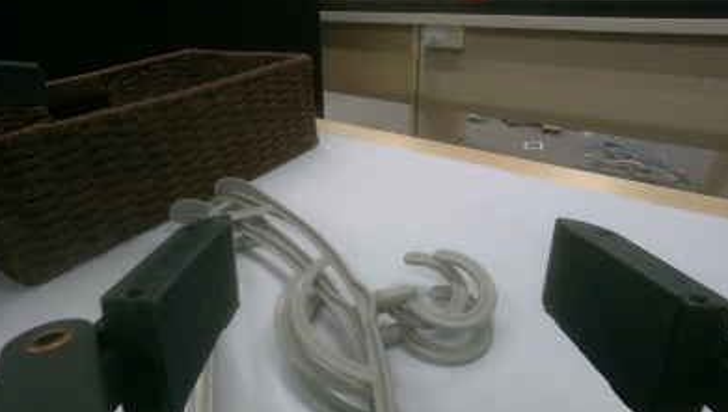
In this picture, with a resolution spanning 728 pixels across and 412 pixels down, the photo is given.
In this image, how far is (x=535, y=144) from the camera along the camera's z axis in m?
2.213

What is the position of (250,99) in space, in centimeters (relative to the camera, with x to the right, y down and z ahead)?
(-12.9, -12.1, 45.7)

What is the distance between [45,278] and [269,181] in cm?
23.5

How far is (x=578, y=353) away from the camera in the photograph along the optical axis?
0.253 m

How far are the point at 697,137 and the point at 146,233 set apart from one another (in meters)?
1.616

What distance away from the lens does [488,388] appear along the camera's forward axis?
9.21 inches

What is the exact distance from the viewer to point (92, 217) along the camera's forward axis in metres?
0.345

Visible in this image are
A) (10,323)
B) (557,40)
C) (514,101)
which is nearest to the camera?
(10,323)

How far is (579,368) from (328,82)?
208.8cm

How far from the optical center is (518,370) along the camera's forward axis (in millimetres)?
244

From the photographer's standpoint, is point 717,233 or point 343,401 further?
point 717,233

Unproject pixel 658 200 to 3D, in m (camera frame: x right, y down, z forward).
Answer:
(0.315, -0.006, 0.440)

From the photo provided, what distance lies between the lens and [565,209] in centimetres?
40.2

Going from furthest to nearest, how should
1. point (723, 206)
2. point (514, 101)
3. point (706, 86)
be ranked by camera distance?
1. point (514, 101)
2. point (706, 86)
3. point (723, 206)

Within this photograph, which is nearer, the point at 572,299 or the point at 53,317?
the point at 572,299

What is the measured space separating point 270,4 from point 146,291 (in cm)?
126.3

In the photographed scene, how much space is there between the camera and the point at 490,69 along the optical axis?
1.652 m

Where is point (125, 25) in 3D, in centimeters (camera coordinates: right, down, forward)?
(-47.5, -36.0, 78.9)

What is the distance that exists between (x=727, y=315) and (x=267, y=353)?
0.243 m

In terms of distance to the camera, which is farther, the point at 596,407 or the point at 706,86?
the point at 706,86

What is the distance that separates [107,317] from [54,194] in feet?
1.087

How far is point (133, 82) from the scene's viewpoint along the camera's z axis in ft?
1.926

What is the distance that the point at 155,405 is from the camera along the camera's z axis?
0.223 ft
